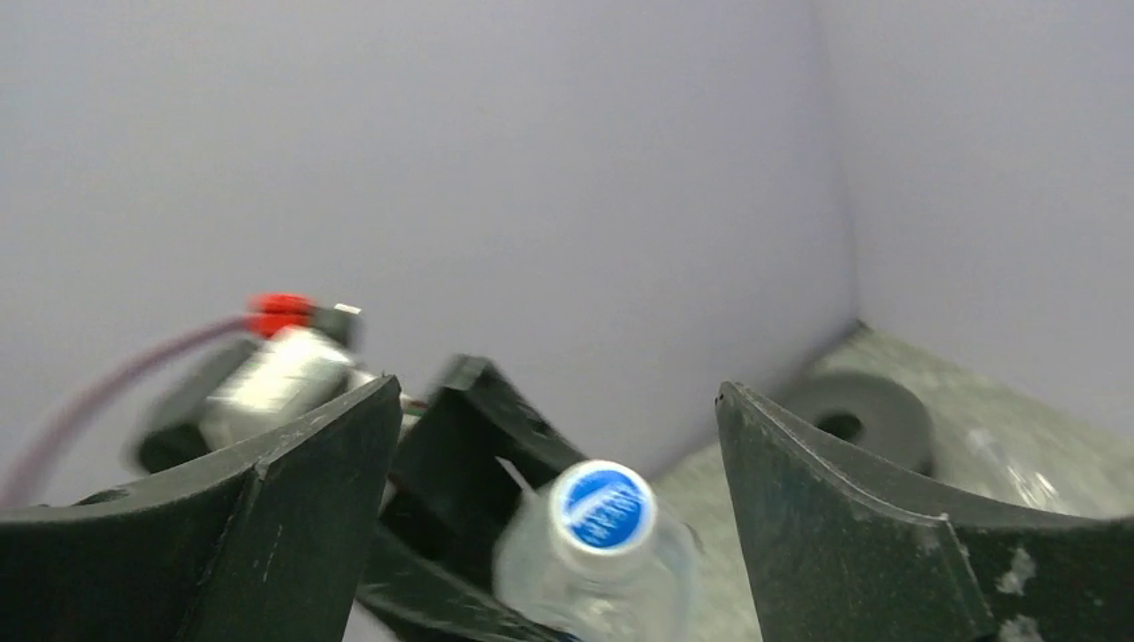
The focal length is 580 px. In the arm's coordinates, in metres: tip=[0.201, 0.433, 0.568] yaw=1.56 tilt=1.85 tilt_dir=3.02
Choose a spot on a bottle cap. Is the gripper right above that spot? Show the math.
Bottle cap: at (603, 502)
Spot straight below the gripper: (610, 493)
Gap right in the image: about -0.003 m
Gap up in the image: about -0.001 m
Image right, in the arm's axes = (cos(yaw), sin(yaw)) = (cos(1.56), sin(1.56)) = (0.011, 1.000)
Image up, in the arm's axes = (-sin(yaw), cos(yaw)) = (-1.000, 0.011)
Move = gap right * image right + gap up * image up = -0.003 * (0.011, 1.000) + (-0.001) * (-1.000, 0.011) = (0.001, -0.003) m
Goal = tip + move = (0.201, 0.433) + (0.001, -0.003) = (0.202, 0.430) m
Length of the move = sqrt(0.001^2 + (-0.003)^2) = 0.003 m
Lined up (within 0.02 m)? 0.003 < 0.02, so yes
